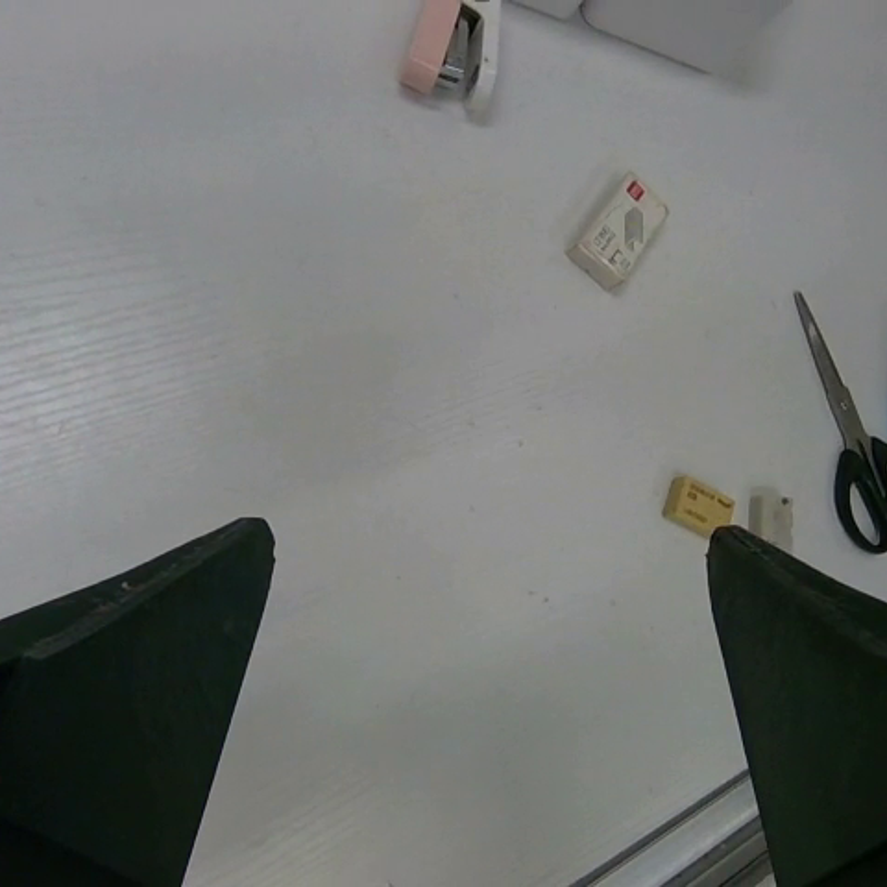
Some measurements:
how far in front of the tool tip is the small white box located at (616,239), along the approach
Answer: Approximately 23 cm
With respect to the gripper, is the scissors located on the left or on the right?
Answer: Right
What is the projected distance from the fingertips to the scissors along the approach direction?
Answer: Approximately 17 cm
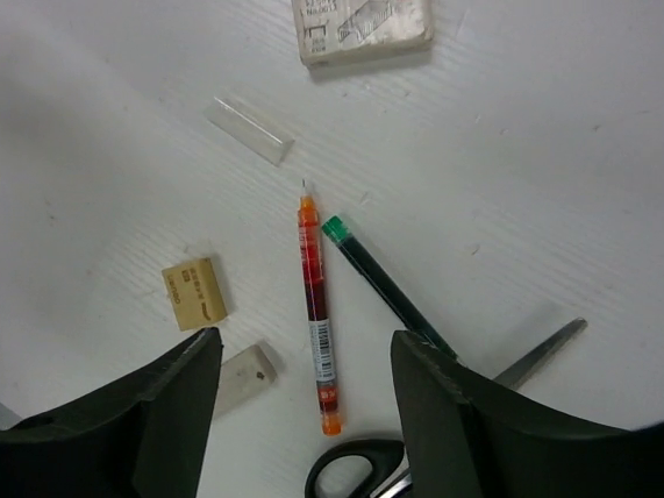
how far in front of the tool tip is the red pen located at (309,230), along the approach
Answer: Approximately 7 cm
